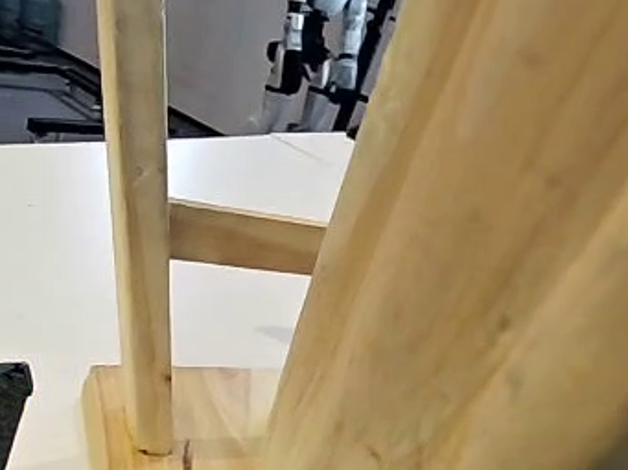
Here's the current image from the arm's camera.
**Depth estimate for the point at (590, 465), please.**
It's about 4.8 centimetres away.

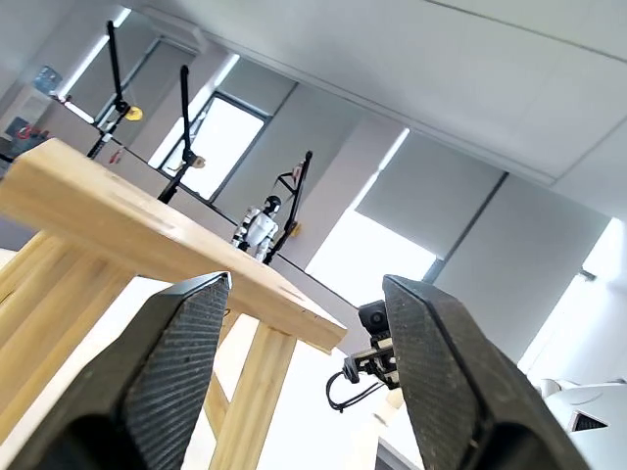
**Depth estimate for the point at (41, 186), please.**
It's about 9.6 centimetres away.

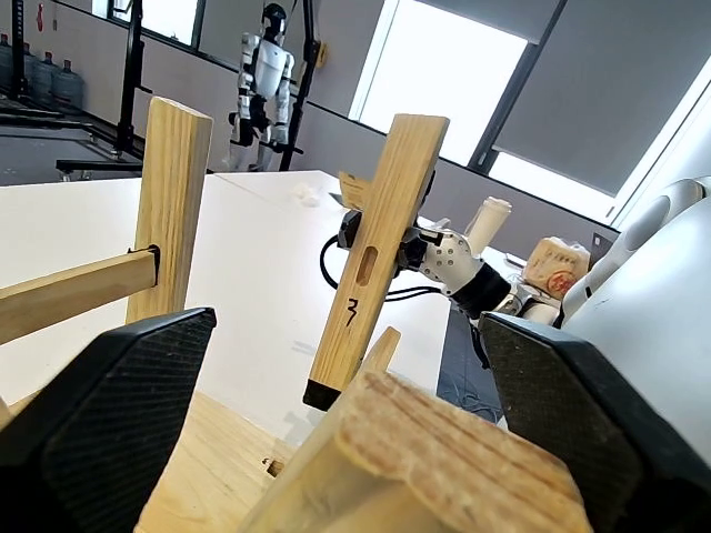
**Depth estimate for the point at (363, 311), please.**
It's about 24.2 centimetres away.

